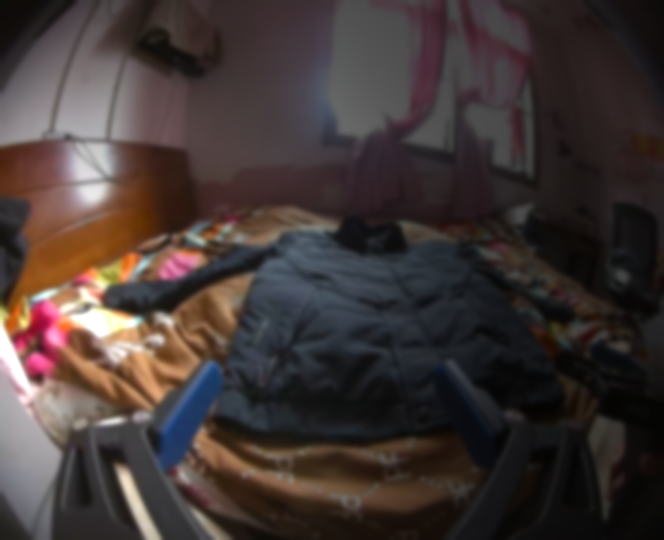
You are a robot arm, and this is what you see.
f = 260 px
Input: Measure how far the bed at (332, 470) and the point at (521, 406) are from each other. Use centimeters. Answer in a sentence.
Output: The distance is about 23.4 centimetres.
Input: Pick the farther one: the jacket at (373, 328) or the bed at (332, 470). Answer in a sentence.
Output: That's the jacket.
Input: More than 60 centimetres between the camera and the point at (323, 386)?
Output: no
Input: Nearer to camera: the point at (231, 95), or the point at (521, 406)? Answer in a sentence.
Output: The point at (521, 406) is the nearer one.
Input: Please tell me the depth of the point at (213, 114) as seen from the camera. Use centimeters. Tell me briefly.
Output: Around 127.3 centimetres.
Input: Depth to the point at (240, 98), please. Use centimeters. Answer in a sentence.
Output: It's roughly 125.0 centimetres from the lens.
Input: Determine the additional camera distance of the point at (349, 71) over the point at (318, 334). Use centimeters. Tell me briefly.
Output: Approximately 88.1 centimetres.
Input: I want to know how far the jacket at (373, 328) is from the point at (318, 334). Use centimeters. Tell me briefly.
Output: approx 8.3 centimetres
